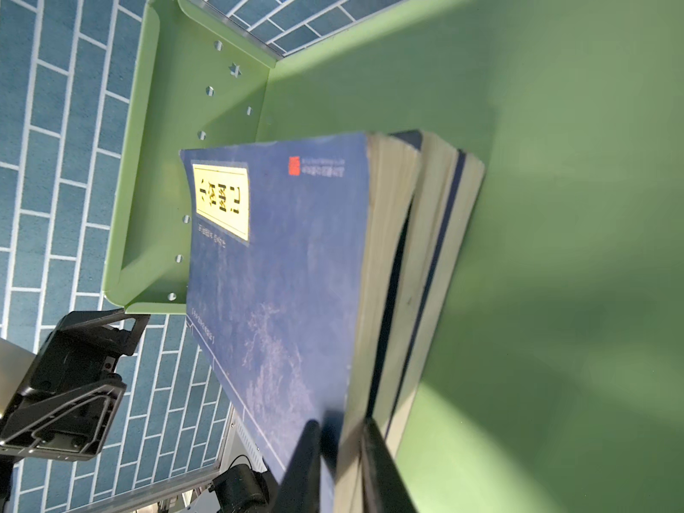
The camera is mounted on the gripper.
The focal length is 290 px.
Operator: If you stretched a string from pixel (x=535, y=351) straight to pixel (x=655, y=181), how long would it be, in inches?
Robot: 1.9 inches
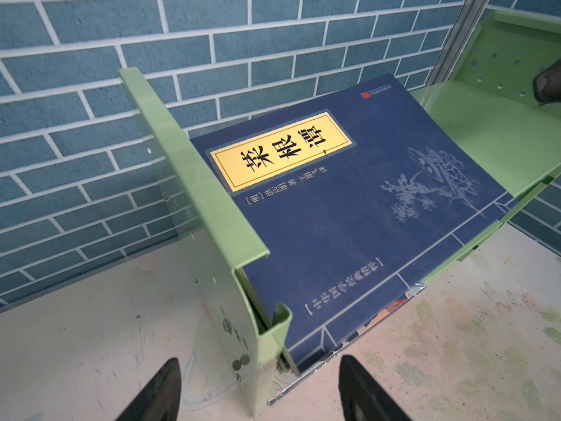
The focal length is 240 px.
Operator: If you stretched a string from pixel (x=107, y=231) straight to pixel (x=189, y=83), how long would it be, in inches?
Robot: 11.8 inches
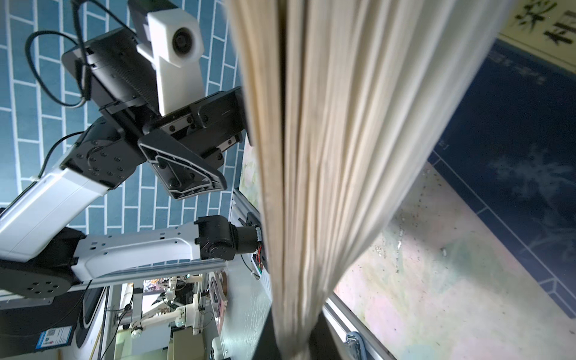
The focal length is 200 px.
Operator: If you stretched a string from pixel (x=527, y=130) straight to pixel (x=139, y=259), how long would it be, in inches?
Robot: 20.1 inches
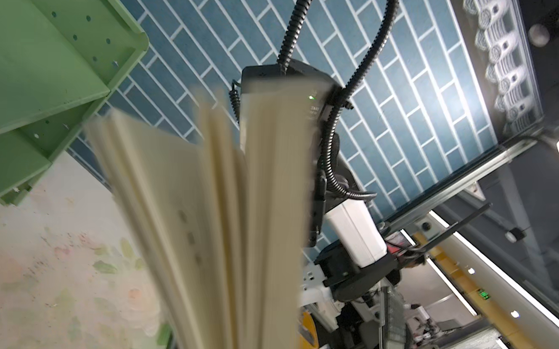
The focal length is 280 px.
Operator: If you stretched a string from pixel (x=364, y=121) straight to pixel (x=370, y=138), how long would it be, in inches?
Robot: 1.8 inches
